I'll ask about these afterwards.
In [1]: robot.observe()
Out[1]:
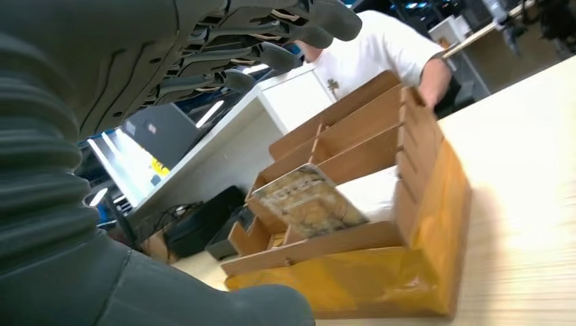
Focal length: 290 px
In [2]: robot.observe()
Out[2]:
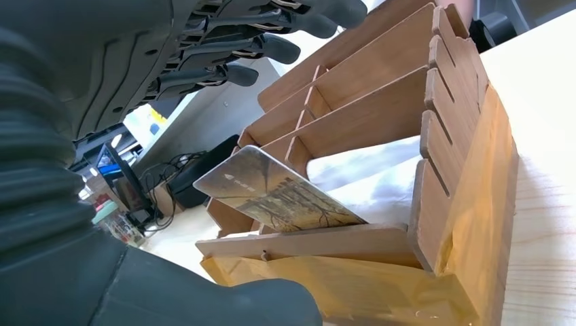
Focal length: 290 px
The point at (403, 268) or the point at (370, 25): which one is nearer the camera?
the point at (403, 268)
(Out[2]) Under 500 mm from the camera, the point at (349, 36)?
yes
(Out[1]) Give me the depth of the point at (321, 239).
191 mm
